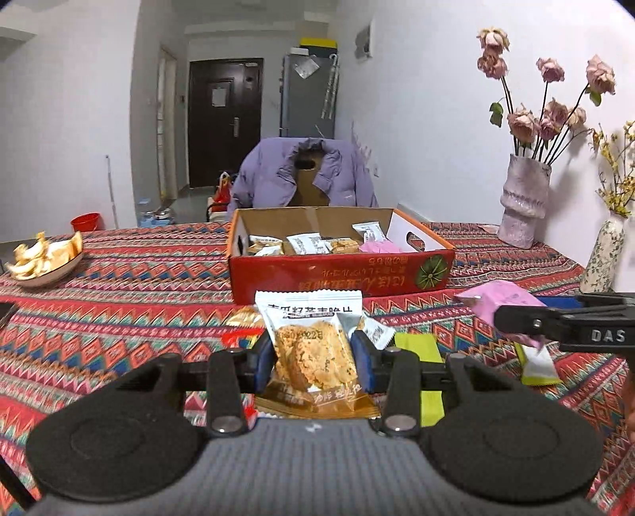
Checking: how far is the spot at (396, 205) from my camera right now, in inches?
65.4
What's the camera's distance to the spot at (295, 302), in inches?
6.4
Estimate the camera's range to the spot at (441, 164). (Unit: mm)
1201
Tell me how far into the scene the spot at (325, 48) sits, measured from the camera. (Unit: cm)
251.3
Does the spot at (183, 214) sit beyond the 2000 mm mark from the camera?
yes
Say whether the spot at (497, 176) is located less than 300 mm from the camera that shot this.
no
